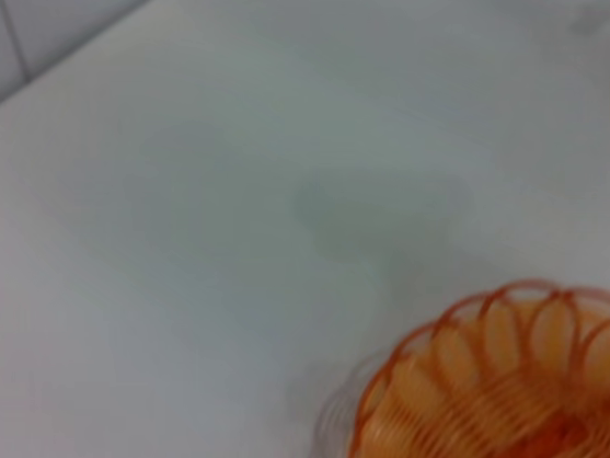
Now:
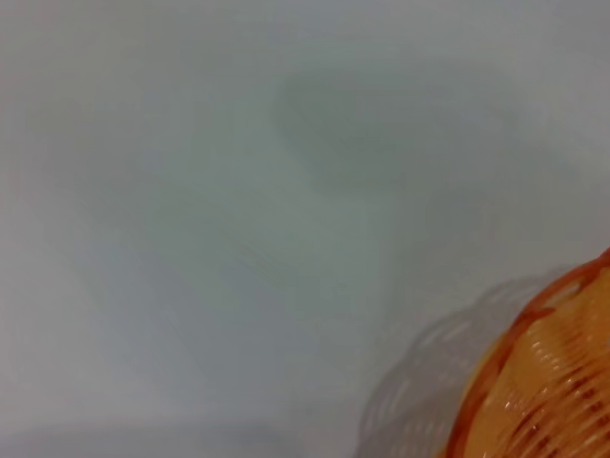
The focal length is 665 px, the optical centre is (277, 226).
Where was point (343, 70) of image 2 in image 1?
[339, 200]
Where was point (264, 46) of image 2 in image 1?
[284, 181]
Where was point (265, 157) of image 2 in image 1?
[283, 259]
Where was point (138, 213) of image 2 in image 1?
[195, 296]
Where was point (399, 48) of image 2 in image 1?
[378, 186]
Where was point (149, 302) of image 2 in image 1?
[203, 358]
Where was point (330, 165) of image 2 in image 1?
[328, 267]
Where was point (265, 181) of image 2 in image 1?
[283, 276]
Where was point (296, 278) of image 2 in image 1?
[303, 344]
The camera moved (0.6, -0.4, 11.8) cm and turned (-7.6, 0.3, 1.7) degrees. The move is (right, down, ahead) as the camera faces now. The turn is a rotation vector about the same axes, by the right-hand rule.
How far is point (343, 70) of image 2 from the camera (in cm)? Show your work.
Same point in image 1: (339, 200)
Lens distortion: small
With the camera's turn undone = (339, 200) rotated by (7.6, -0.3, -1.7) degrees = (334, 109)
Parallax in y = 109 - 70 = 39 px
Pixels from centre = 109 - 226 = -117 px
Depth = (focal length * move down - pixels from centre * move ahead) / parallax = (665 * (-0.4) - (-117) * 11.8) / 39 = (-266 - (-1380.6)) / 39 = 1114.6 / 39 = 28.6 cm
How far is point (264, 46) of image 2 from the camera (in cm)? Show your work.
Same point in image 1: (284, 181)
Lens distortion: small
With the camera's turn undone = (284, 181) rotated by (7.6, -0.3, -1.7) degrees = (278, 91)
Parallax in y = 91 - 46 = 45 px
Pixels from centre = 91 - 226 = -135 px
Depth = (focal length * move down - pixels from centre * move ahead) / parallax = (665 * (-0.4) - (-135) * 11.8) / 45 = (-266 - (-1593)) / 45 = 1327 / 45 = 29.5 cm
